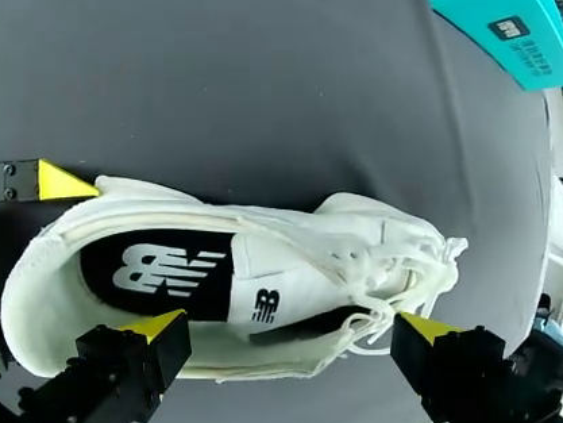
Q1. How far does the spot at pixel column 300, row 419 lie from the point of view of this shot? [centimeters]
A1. 23.3

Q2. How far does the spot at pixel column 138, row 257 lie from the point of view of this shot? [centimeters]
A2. 13.0

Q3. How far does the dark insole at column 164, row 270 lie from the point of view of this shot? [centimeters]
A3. 13.8

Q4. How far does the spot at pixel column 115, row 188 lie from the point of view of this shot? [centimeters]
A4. 14.8

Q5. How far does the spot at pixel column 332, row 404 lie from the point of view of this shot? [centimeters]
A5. 24.7

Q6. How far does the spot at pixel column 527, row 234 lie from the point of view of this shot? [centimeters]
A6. 42.4

